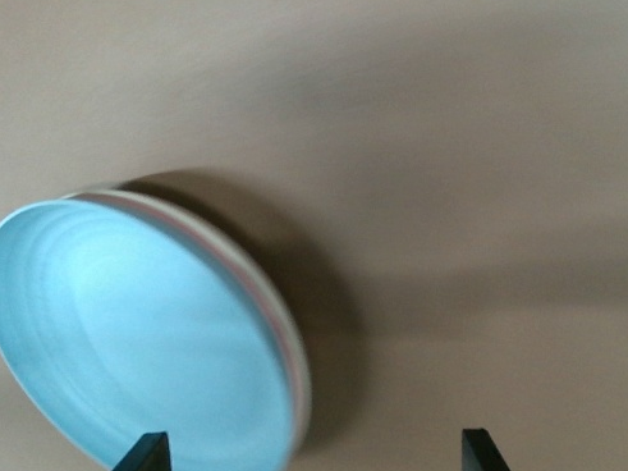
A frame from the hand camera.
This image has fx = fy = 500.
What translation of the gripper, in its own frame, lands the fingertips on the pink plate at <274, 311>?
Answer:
left by 2.5 cm, up by 2.6 cm, forward by 7.3 cm
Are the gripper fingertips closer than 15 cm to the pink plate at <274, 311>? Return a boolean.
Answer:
true
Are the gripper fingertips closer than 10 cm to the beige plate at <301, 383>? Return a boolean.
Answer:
true
